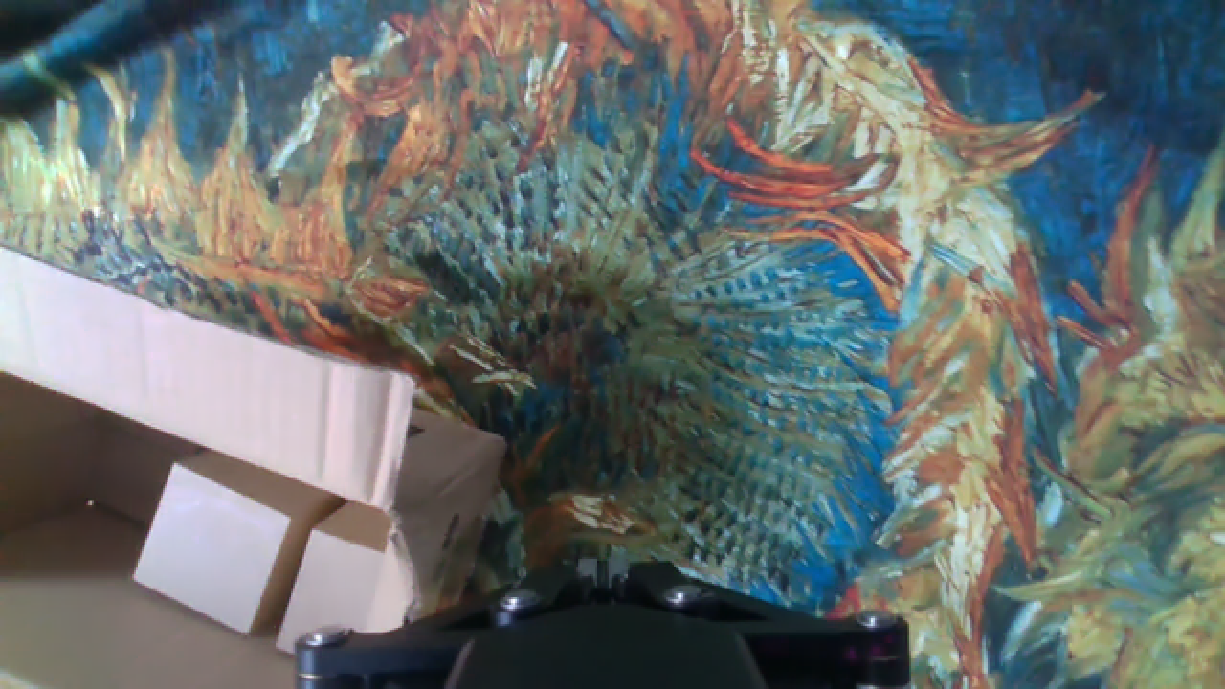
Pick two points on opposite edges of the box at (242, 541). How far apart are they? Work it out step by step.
True size ≈ 6.6 cm
Edges: (162, 503), (298, 569)
Apparent size = √((298 - 162)² + (569 - 503)²) = 151 px
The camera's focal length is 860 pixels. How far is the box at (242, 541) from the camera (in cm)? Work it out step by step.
Depth = focal length · true size / apparent size = 860 · 6.6 / 151 = 37.6 cm
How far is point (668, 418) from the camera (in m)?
0.42
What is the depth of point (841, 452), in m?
0.41
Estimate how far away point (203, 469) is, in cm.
38.8
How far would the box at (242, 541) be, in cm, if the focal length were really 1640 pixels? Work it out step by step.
Depth = focal length · true size / apparent size = 1640 · 6.6 / 151 = 71.7 cm
